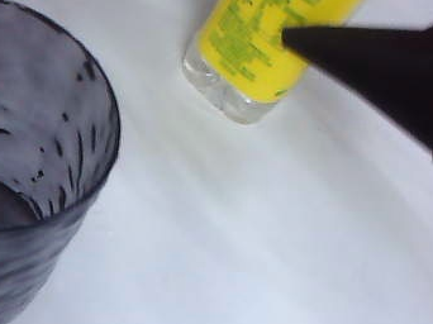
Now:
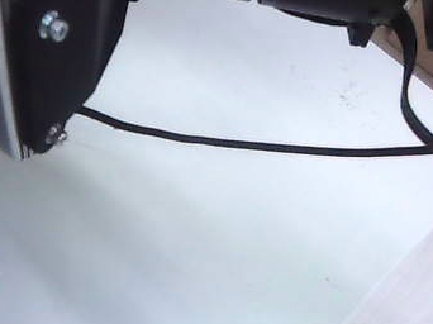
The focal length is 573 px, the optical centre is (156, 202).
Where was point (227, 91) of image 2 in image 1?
hidden
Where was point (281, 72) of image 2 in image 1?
hidden
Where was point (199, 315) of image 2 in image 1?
[312, 311]
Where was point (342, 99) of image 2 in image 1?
out of view
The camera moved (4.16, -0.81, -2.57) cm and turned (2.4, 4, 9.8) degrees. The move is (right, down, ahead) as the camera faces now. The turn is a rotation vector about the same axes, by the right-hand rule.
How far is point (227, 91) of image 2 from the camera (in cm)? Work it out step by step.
In image 1: hidden, so can't triangulate
Estimated depth ≈ 41.8 cm
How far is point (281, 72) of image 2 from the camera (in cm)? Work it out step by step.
In image 1: hidden, so can't triangulate
Estimated depth ≈ 45.0 cm
